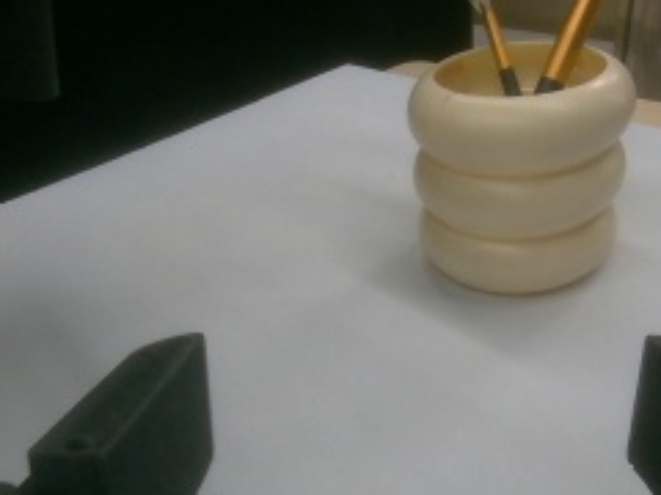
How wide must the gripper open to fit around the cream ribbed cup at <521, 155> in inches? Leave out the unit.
3.7
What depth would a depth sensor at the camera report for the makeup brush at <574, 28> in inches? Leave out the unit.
10.9
